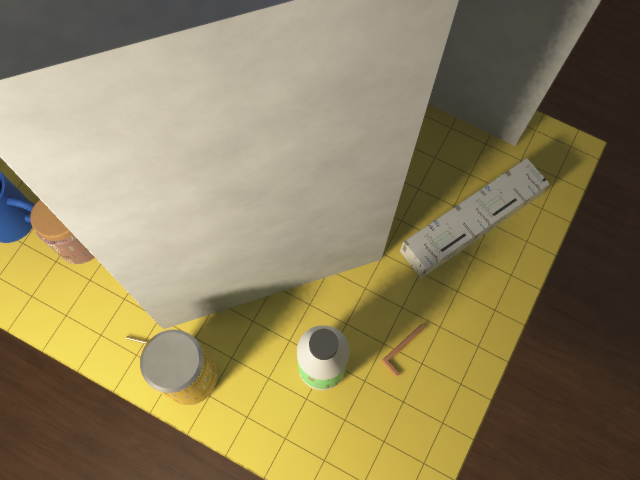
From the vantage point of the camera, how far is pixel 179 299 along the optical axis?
0.774 meters

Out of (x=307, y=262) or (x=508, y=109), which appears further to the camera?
(x=508, y=109)

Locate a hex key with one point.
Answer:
(400, 348)

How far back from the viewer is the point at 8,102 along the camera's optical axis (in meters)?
0.370

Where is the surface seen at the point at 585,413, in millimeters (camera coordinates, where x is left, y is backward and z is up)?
(-594, -1575, -388)

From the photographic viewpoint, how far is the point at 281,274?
813 millimetres

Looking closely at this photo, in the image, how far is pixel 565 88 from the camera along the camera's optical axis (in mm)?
1853

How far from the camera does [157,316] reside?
31.69 inches

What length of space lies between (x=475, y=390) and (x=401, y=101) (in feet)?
1.474

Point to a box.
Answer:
(473, 217)

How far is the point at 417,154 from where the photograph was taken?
0.945m

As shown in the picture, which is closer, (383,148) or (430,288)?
(383,148)

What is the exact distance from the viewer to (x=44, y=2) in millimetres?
368

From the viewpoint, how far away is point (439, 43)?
0.457m

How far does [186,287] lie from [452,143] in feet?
1.384

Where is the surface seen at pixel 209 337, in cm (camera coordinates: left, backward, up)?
(13.5, -86.0, -11.9)

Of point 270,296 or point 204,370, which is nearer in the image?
point 204,370

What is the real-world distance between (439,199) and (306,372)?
31.1 centimetres

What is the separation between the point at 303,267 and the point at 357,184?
0.205 metres
